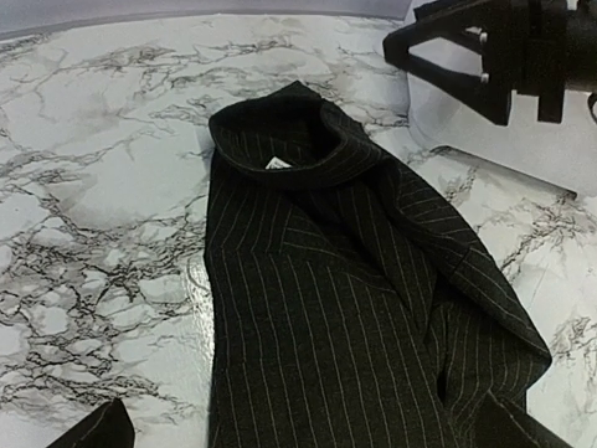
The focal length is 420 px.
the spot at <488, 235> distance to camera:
40.9 cm
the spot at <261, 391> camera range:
25.6 cm
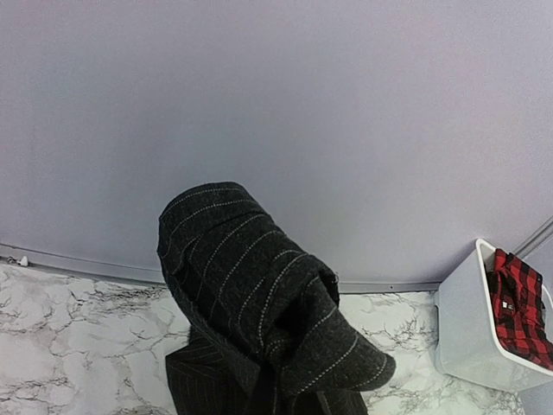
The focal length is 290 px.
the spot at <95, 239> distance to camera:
35.9 cm
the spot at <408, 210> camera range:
40.4 cm
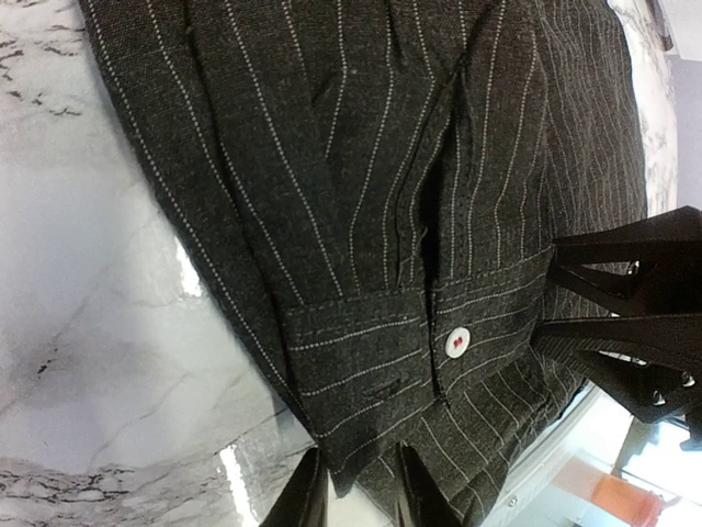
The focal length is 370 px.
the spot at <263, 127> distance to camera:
6.9 cm
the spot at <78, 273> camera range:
6.4 cm
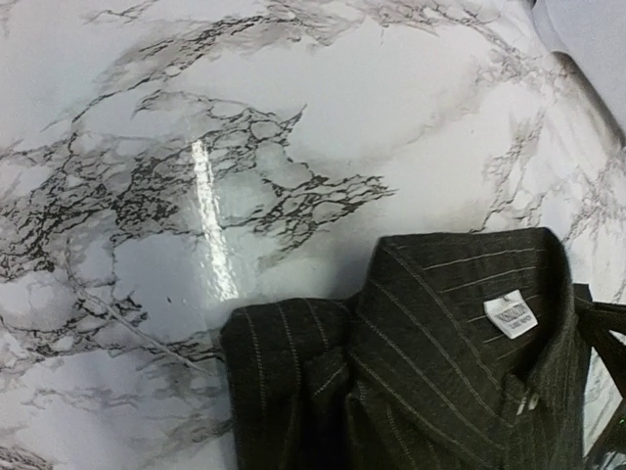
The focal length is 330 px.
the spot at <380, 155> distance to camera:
15.3 cm
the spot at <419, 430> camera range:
9.9 cm
